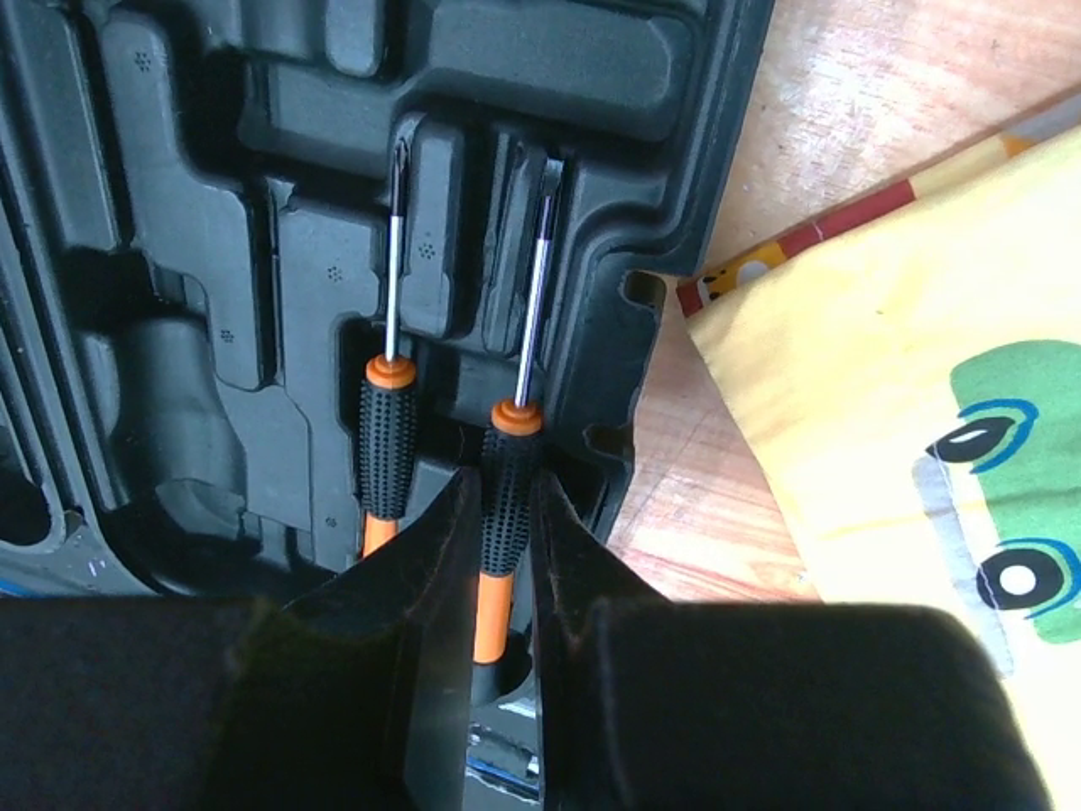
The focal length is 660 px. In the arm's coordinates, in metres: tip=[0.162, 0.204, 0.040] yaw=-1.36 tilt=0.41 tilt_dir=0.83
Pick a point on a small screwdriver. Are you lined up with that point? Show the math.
Small screwdriver: at (512, 440)
Going straight down, the gripper lands at: (507, 487)
Error right in the picture ≈ 0.003 m
Error up in the picture ≈ 0.017 m
Picture right, in the arm's axes = (cos(yaw), sin(yaw)) = (cos(-1.36), sin(-1.36)) = (0.209, -0.978)
Picture up, in the arm's axes = (-sin(yaw), cos(yaw)) = (0.978, 0.209)
Move = error right · picture right + error up · picture up = 0.003 · (0.209, -0.978) + 0.017 · (0.978, 0.209) = (0.017, 0.001) m
New position = tip + move = (0.162, 0.204) + (0.017, 0.001) = (0.179, 0.205) m
Distance to move = √(0.017² + 0.001²) = 0.017 m
Lined up (within 0.02 m)? 0.017 < 0.02, so yes
